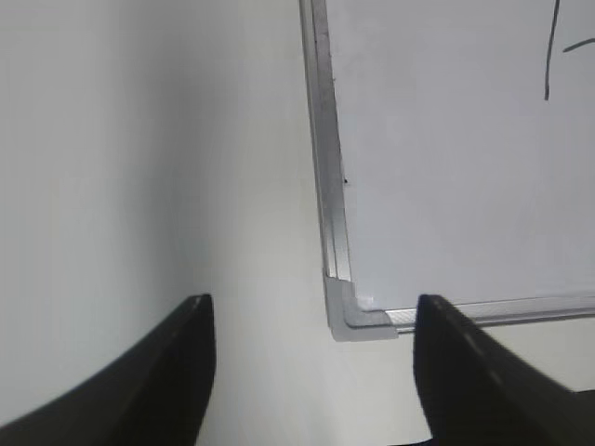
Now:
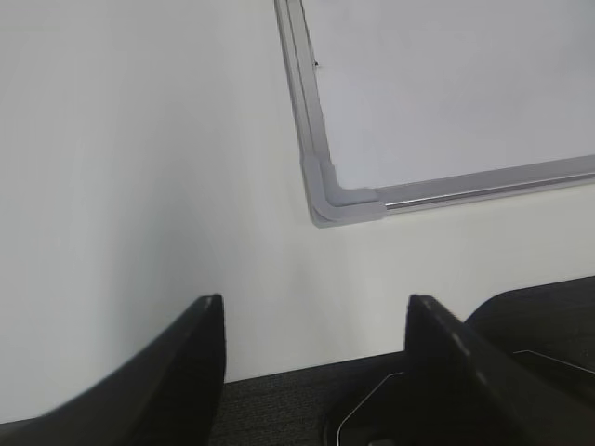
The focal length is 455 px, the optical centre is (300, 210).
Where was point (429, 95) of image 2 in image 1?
[450, 221]
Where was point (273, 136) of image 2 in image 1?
[300, 251]
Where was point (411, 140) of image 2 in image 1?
[428, 267]
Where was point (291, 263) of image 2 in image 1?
[309, 375]
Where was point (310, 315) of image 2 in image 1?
[323, 423]
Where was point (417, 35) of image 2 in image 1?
[446, 156]
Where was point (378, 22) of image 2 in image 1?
[409, 139]
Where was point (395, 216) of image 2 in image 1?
[405, 339]
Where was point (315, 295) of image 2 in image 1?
[328, 406]
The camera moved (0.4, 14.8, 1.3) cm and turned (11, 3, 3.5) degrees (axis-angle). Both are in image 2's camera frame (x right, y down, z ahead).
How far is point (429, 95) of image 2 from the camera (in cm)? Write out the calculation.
Match in image 1: (450, 221)
Lens distortion: small
Corrected for the turn = (450, 221) rotated by (-11, -3, -3.5) degrees = (430, 300)
Shift in y = 300 - 95 = 205 px
Pixels from centre = 300 - 210 = 90 px
Depth = (focal length * move down - pixels from centre * move ahead) / shift = (455 * 14.8 - 90 * 1.3) / 205 = (6734 - 117) / 205 = 6617 / 205 = 32.3 cm
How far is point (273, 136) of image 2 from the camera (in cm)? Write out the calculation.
Match in image 1: (300, 251)
Lens distortion: small
Corrected for the turn = (300, 251) rotated by (-11, -3, -3.5) degrees = (281, 342)
Shift in y = 342 - 136 = 206 px
Pixels from centre = 342 - 210 = 132 px
Depth = (focal length * move down - pixels from centre * move ahead) / shift = (455 * 14.8 - 132 * 1.3) / 206 = (6734 - 171.6) / 206 = 6562.4 / 206 = 31.9 cm
